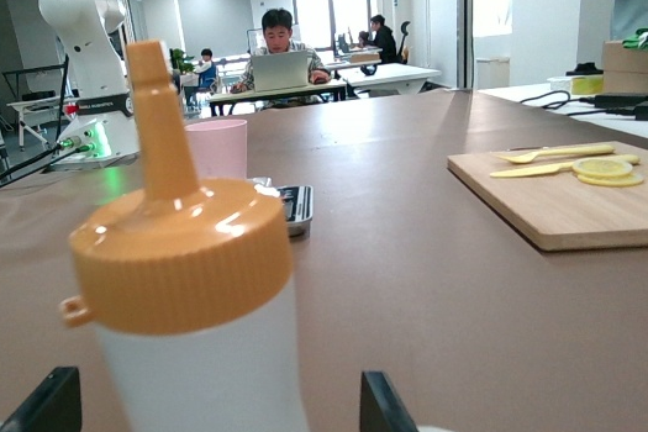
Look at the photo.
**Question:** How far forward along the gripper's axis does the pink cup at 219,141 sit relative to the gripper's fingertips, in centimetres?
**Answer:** 38.2 cm.

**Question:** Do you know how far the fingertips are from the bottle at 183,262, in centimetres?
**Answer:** 8.5 cm.

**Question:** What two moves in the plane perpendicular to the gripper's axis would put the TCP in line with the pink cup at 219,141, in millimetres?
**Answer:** Left: 27 mm, then up: 88 mm.

